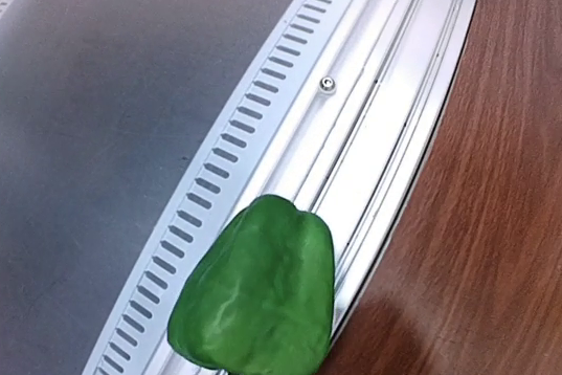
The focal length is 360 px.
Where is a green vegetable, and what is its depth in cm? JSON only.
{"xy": [252, 312], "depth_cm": 13.8}
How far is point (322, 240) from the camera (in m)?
0.160
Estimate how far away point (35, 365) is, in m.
0.230
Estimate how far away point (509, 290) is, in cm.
17.7
